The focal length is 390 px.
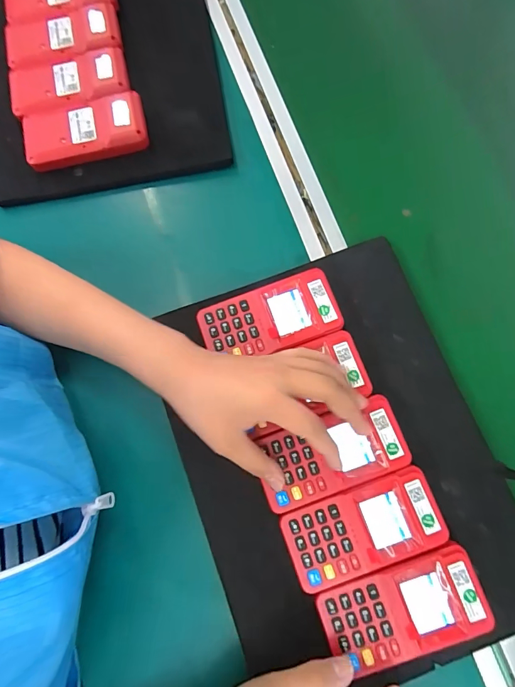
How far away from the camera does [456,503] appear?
1.069 feet

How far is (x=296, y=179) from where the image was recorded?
0.423m

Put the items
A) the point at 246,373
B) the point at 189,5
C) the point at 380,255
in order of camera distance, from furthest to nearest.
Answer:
1. the point at 189,5
2. the point at 380,255
3. the point at 246,373

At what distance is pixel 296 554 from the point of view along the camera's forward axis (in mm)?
308

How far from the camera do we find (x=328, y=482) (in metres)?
0.317

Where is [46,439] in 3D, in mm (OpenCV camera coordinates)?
(-147, 67, 273)

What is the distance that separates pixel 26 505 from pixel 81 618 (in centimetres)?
17.4

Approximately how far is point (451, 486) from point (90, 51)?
556 millimetres

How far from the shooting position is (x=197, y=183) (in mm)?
420

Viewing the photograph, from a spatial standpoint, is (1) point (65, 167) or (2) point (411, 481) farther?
(1) point (65, 167)

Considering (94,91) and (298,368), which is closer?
(298,368)

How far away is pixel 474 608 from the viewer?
29.0 cm

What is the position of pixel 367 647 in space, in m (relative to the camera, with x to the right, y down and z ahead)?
(0.082, 0.225, 0.290)

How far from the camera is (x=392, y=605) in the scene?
29.5cm

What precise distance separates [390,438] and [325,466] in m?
0.058

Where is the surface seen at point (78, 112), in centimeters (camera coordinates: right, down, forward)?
(-18.1, -23.3, 39.7)

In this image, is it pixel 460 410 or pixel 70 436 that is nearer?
pixel 70 436

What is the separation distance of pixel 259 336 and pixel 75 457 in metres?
0.172

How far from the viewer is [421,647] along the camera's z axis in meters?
0.286

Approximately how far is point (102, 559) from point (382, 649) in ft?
0.765

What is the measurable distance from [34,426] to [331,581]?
0.247 meters

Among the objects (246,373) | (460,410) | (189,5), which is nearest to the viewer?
(246,373)

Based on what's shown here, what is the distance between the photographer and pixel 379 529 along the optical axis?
1.010 ft
